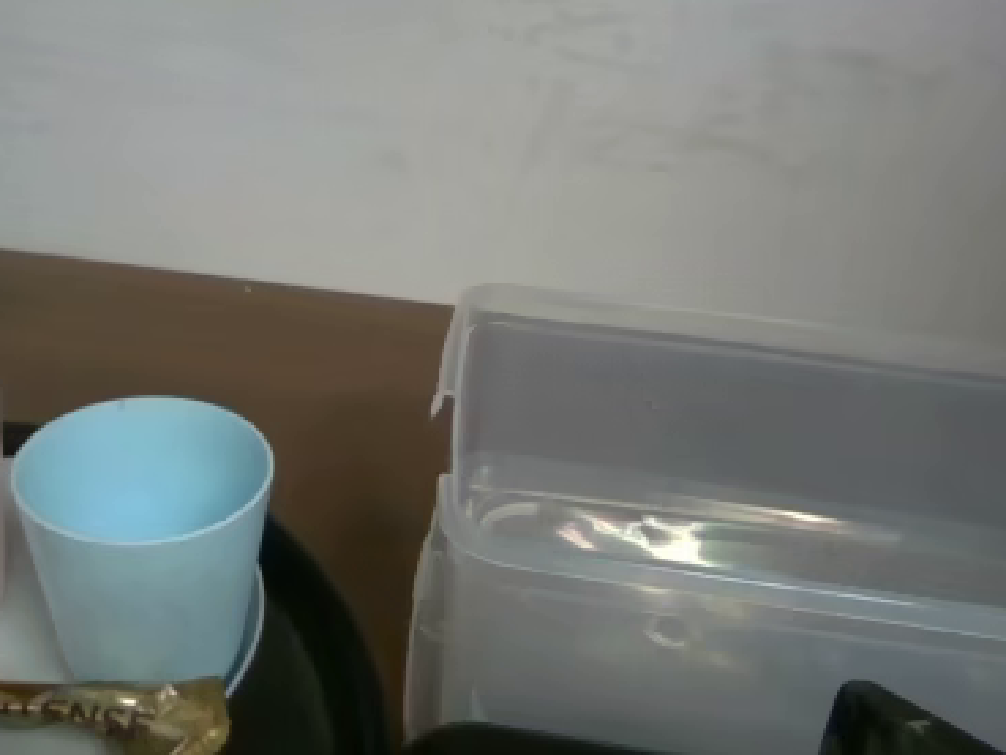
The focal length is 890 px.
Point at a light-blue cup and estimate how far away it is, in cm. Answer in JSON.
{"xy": [143, 472], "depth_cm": 30.6}
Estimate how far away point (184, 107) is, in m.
0.589
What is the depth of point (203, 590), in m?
0.266
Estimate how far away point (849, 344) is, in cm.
38.9
